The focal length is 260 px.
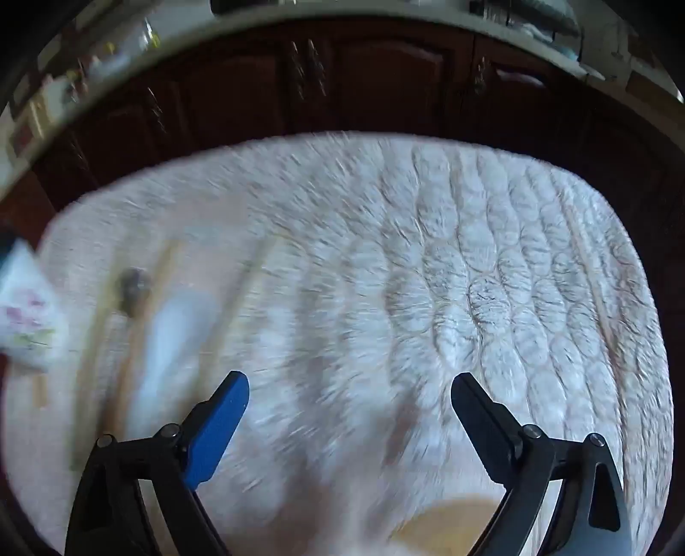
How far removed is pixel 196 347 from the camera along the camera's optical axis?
15.0cm

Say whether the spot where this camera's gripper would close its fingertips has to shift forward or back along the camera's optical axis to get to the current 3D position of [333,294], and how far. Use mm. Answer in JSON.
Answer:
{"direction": "forward", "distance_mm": 38}

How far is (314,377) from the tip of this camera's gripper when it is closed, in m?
0.021

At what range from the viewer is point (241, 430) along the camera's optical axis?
0.123 meters

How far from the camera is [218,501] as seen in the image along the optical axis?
0.099 metres

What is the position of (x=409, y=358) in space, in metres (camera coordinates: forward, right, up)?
(0.143, 0.036, -0.031)

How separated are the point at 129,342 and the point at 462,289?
0.815ft

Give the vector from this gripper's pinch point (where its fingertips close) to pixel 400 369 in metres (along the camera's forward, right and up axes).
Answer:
(0.011, 0.029, 0.000)

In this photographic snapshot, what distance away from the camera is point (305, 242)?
18.5cm

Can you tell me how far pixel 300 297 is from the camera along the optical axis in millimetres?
167

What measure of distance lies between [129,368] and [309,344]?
13.7 centimetres

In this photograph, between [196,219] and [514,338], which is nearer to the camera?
[514,338]

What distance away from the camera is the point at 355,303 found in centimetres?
16.4

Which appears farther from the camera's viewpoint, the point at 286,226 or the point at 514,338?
the point at 286,226

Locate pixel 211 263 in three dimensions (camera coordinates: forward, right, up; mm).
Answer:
(183, -103, 31)

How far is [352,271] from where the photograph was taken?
0.175 metres

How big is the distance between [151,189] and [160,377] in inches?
7.58

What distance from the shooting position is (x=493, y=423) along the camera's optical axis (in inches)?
2.82

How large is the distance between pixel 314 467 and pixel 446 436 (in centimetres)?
6.9

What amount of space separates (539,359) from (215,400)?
18.3 cm

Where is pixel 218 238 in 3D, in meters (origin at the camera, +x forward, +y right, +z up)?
(0.191, -0.102, 0.052)

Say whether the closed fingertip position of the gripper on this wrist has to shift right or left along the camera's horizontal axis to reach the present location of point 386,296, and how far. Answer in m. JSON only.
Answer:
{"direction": "right", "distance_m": 0.025}

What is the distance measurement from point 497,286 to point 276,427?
0.166 m

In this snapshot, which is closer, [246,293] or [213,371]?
[213,371]

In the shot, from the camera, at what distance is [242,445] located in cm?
11.8

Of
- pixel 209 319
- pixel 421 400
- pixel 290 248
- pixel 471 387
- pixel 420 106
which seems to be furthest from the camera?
pixel 420 106

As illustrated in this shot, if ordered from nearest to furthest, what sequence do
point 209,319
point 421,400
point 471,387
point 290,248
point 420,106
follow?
point 471,387
point 421,400
point 209,319
point 290,248
point 420,106
